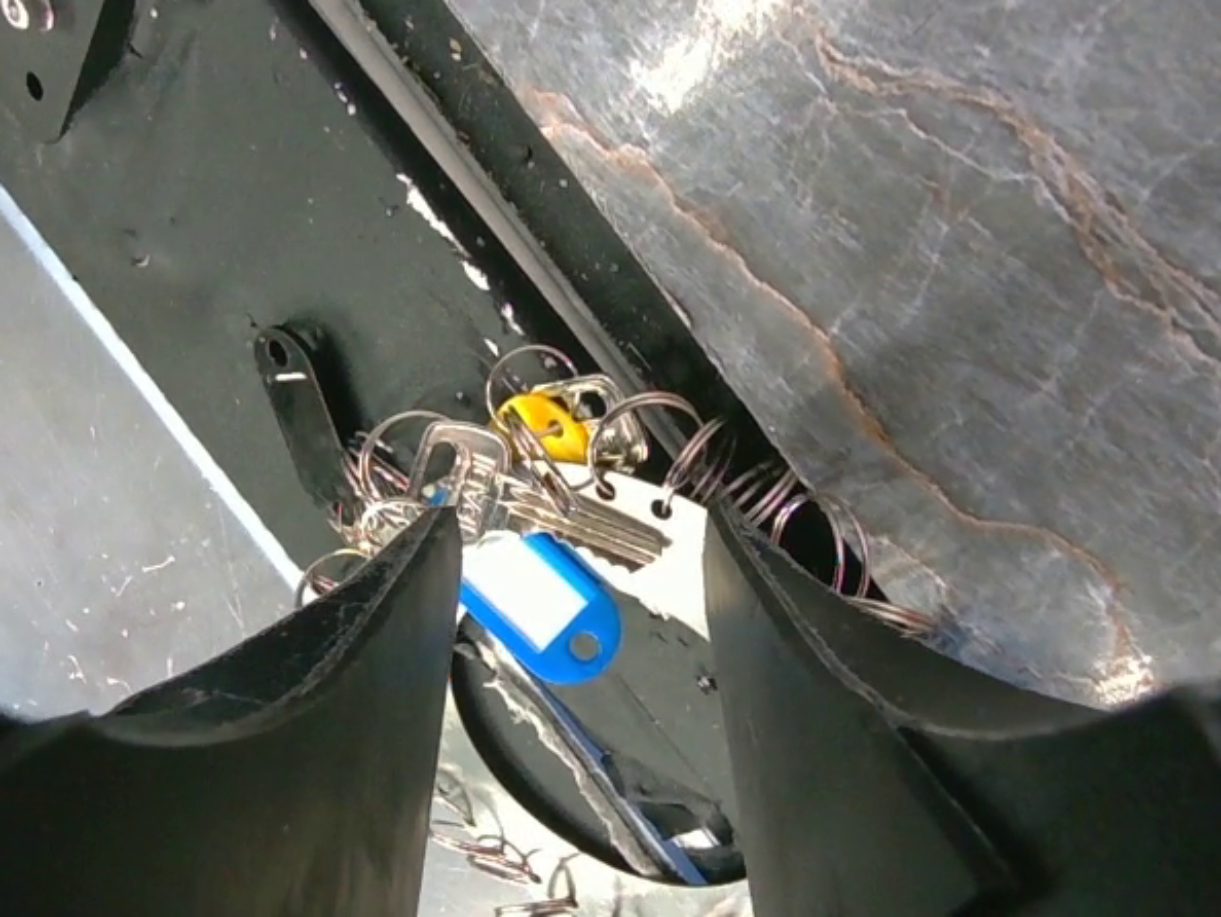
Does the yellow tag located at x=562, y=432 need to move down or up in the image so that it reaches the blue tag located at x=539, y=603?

down

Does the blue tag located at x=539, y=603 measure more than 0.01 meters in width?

yes

